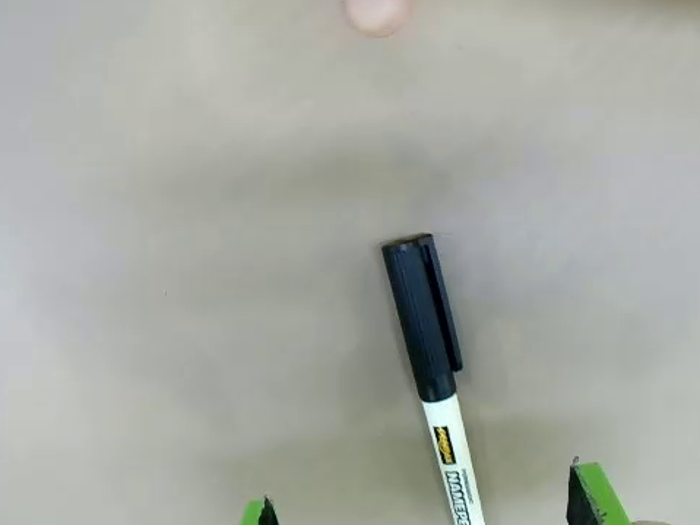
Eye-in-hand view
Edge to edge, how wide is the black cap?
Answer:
1.6 cm
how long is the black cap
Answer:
5.2 cm
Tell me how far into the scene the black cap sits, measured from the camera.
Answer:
15.8 cm
